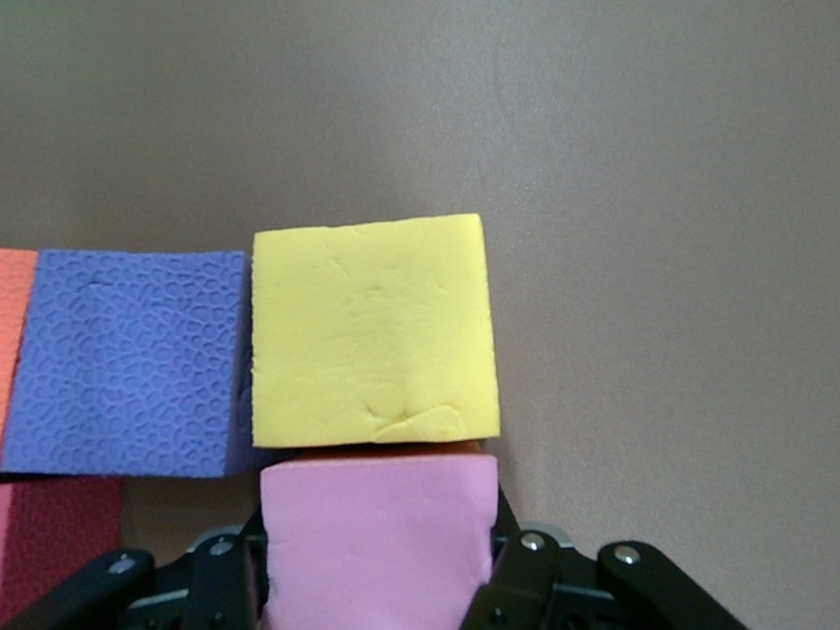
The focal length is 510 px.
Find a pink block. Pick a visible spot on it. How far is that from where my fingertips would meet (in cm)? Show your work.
Where the fingertips would meet: pixel (389, 501), depth ≈ 16.4 cm
Pink block: pixel (377, 530), depth ≈ 12.3 cm
Forward = object depth - fingertip depth = 12.3 - 16.4 = -4.1 cm
Right of the fingertips ≈ 0.0 cm
Down from the fingertips ≈ -0.8 cm
Straight-line distance = √(forward² + right² + down²) = √((-4.1)² + 0.0² + (-0.8)²) = 4.2 cm
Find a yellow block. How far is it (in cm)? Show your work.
Location: (374, 327)
Edge pixels: (253, 341), (491, 325)
Apparent size = √((491 - 253)² + (341 - 325)²) = 239 px
True size ≈ 6.3 cm
Distance = focal length × true size / apparent size = 510 × 6.3 / 239 = 13.4 cm
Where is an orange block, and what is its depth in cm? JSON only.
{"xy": [16, 261], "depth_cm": 14.3}
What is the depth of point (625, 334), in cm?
18.9
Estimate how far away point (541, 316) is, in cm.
19.3
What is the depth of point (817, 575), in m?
0.17
